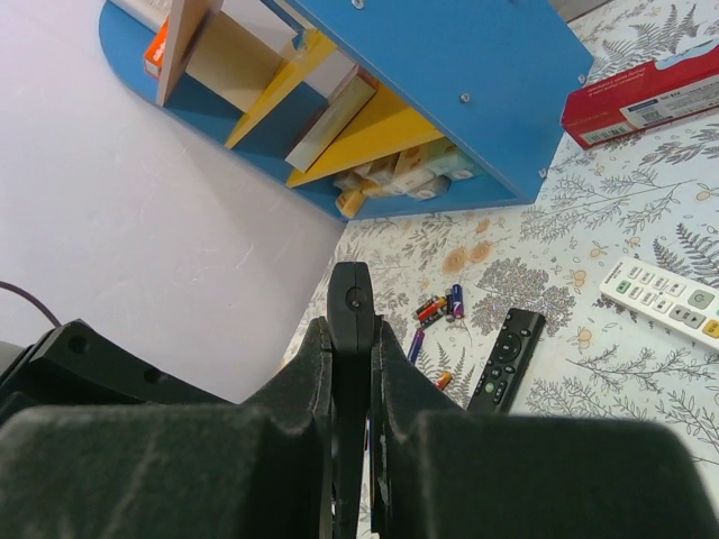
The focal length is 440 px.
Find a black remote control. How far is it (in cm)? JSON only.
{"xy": [512, 350], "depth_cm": 39.8}
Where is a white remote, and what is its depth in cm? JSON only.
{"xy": [682, 303], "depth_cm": 29.5}
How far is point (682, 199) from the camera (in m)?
0.349
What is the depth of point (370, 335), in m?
0.118
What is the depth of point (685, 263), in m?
0.325
